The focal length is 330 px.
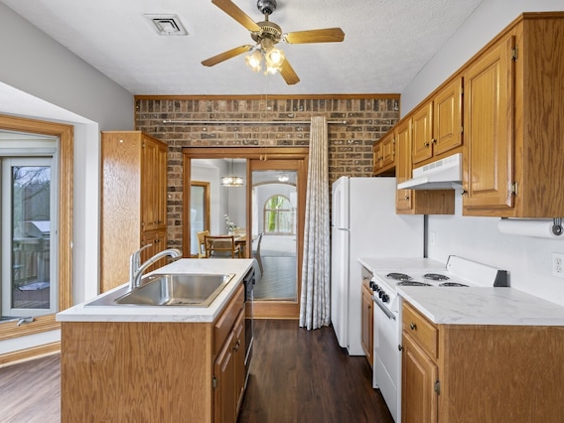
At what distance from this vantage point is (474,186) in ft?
5.51

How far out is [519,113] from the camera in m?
1.35

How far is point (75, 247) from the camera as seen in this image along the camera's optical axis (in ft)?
10.4

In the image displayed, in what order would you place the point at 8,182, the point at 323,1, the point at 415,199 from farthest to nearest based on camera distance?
1. the point at 8,182
2. the point at 415,199
3. the point at 323,1

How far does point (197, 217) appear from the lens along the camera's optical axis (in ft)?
15.0

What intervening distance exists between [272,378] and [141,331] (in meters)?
1.53

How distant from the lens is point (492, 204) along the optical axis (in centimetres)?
153

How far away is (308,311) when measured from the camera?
11.8 ft

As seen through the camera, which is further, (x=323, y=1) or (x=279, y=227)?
(x=279, y=227)

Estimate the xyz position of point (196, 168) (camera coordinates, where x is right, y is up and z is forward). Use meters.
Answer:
(-1.12, 0.56, 4.29)

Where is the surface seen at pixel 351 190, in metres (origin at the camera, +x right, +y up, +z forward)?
(0.63, 0.19, 2.96)

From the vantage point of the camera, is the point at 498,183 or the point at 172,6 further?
the point at 172,6

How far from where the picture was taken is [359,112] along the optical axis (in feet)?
12.4

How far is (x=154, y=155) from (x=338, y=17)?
7.41 feet

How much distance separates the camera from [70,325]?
55.5 inches

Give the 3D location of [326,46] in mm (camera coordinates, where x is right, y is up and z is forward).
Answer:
(361, 1344, 2646)

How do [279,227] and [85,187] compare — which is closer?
[85,187]

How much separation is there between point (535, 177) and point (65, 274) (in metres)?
3.66

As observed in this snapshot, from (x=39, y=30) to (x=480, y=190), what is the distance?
127 inches

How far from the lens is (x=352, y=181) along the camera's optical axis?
117 inches

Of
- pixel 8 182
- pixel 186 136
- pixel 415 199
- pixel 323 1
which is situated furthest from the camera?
pixel 186 136

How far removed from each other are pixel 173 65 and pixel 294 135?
1459mm

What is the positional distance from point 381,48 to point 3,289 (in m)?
3.91
